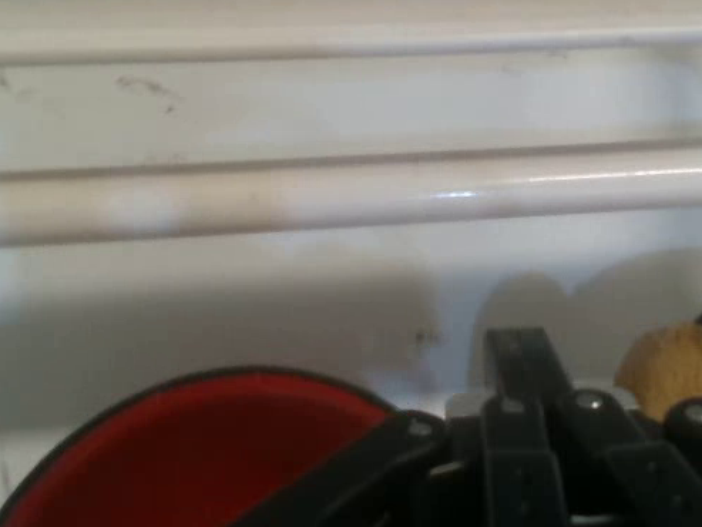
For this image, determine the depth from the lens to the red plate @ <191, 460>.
It's about 286 millimeters away.
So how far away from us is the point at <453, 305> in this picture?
It's roughly 346 millimeters from the lens.
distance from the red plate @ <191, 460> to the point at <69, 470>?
Around 40 millimeters.
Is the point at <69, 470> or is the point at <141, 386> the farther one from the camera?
Probably the point at <141, 386>.
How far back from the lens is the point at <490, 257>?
Estimated at 357 millimeters.
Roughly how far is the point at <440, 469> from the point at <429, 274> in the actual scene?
It's about 223 millimeters.
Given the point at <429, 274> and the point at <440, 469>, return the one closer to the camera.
The point at <440, 469> is the nearer one.
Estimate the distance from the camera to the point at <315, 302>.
It's 341 millimeters away.
